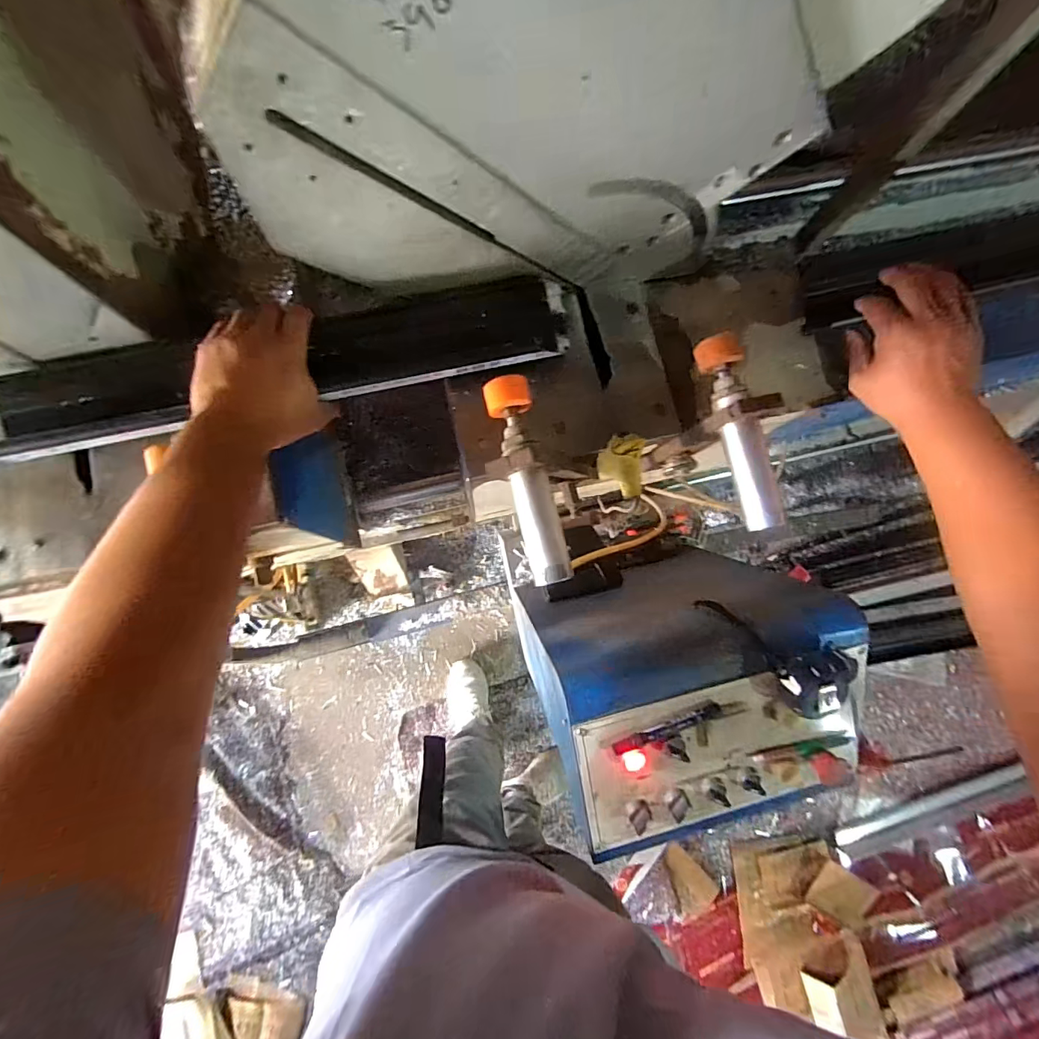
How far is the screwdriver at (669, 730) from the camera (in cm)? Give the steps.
Edges: (616, 754), (731, 702)
Actual span across the line of sight ~ 14.0 cm
Span in the image = sqrt((731 - 616)**2 + (754 - 702)**2) = 126 px
Focal length ~ 490 px
Distance = focal length * actual span / span in the image = 490 * 14.0 / 126 = 54.4 cm
